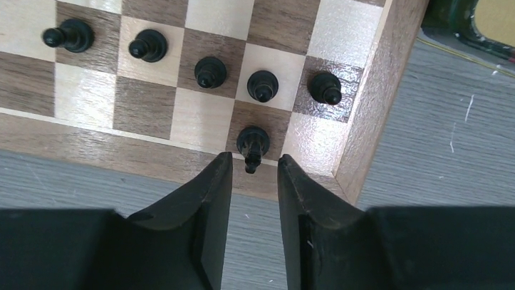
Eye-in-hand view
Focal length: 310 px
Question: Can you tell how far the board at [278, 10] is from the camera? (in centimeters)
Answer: 14.7 centimetres.

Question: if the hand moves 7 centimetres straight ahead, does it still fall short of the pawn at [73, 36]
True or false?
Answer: False.

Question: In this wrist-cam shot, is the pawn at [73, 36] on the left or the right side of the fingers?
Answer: Left.

